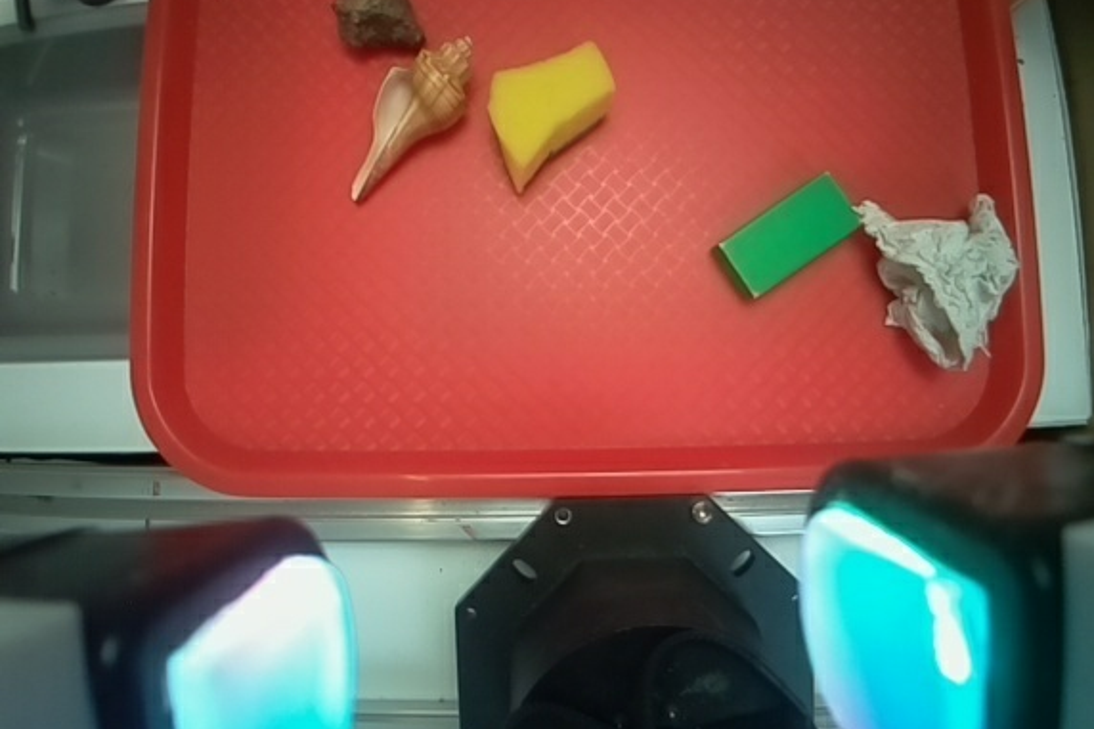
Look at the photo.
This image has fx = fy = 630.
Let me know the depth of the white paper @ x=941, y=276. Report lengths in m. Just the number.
0.278
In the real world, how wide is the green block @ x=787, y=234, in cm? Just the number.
3.1
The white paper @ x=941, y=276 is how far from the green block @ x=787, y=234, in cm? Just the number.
7.1
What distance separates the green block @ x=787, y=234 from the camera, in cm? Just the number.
29.2
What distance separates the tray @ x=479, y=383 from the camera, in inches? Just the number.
11.6
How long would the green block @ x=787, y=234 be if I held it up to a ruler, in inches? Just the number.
2.6
